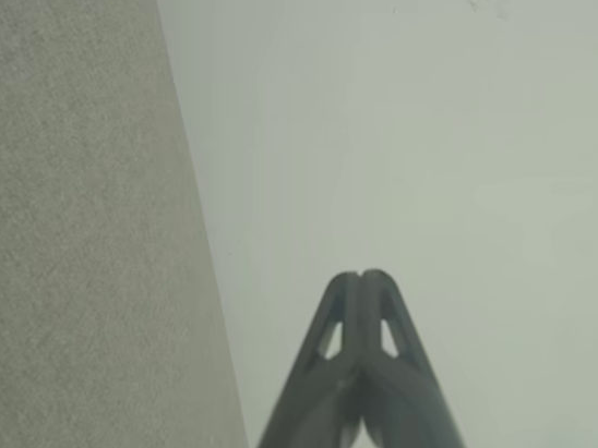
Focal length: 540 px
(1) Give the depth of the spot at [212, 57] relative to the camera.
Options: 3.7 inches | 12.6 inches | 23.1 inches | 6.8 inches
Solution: 23.1 inches
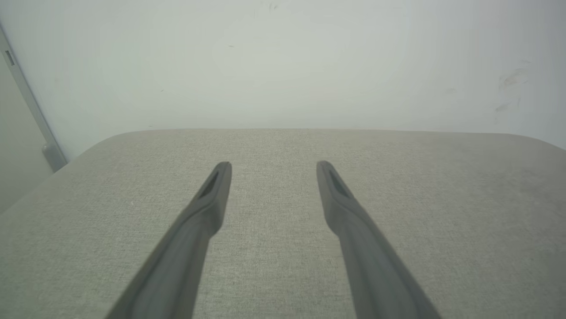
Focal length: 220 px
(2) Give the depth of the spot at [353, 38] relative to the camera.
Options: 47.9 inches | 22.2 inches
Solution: 22.2 inches
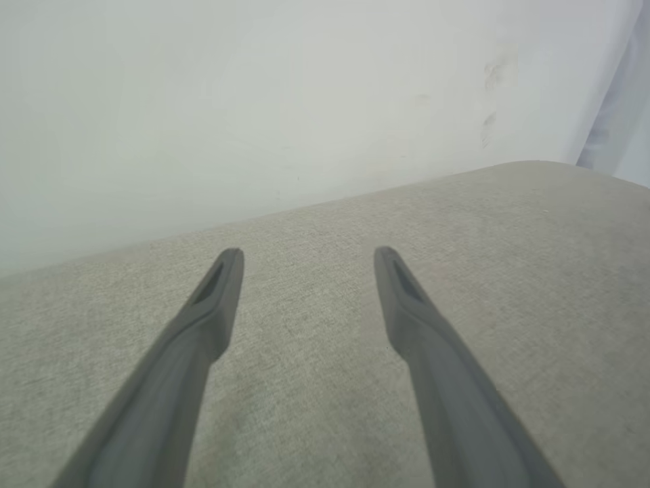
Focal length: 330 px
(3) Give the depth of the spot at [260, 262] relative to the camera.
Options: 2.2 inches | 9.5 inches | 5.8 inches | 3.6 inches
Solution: 9.5 inches
